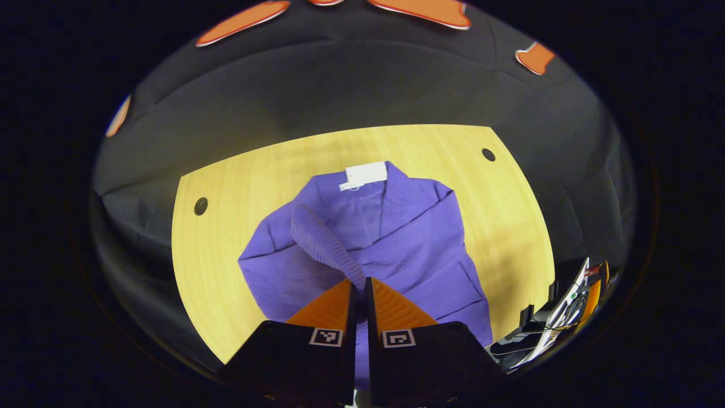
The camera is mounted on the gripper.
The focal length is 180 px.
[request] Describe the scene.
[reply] A wide-angle view looks down past a gripper with orange and black fingers at a garment on a table. The garment is purple, with a white tag near its top. Dark fabric surrounds the table, with orange shapes along the upper edge and some clutter at the right.
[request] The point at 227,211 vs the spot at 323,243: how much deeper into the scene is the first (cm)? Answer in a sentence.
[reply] From the camera, the point at 227,211 is more distant than the spot at 323,243 by 22.7 centimetres.
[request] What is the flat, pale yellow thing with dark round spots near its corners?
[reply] It is a table top with a light wood look.
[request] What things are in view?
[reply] Purple garment, white tag, wooden table, gripper, dark fabric, orange shapes, cables
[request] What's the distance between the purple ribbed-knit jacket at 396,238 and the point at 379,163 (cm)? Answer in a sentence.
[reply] A straight line from the purple ribbed-knit jacket at 396,238 to the point at 379,163 would be 20.1 centimetres long.
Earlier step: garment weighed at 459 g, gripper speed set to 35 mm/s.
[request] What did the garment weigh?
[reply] 459 g
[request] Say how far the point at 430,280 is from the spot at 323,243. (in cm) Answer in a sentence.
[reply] The spot at 323,243 lies at a distance from the point at 430,280 of about 27.3 centimetres.
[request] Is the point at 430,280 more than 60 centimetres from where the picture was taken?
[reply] nope
